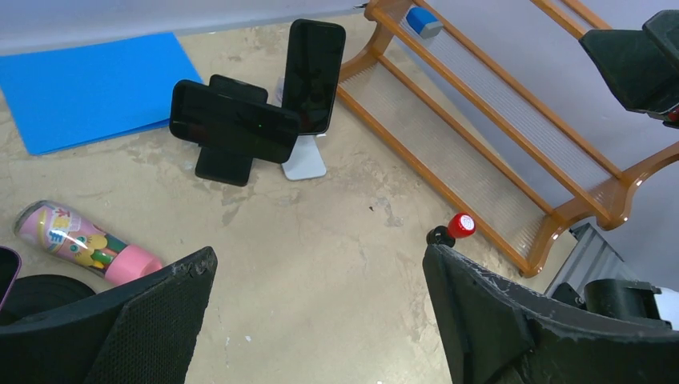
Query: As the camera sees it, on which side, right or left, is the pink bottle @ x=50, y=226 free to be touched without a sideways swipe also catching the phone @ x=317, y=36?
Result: left
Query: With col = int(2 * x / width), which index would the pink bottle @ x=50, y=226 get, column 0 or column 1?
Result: column 0
